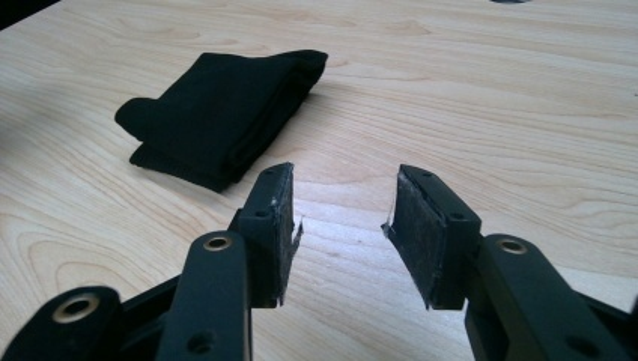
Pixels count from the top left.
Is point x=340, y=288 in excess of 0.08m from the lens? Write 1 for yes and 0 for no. 1
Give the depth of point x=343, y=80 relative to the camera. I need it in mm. Looking through the camera, point x=343, y=80 is about 246mm away.
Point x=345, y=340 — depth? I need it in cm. The z-distance from the camera to point x=345, y=340 is 13cm.
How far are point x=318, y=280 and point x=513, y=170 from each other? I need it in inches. Point x=513, y=170 lies at a distance from point x=318, y=280 of about 5in.
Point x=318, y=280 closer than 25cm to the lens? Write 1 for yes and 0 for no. 1
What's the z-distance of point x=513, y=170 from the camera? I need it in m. Looking through the camera, point x=513, y=170 is about 0.17m away.
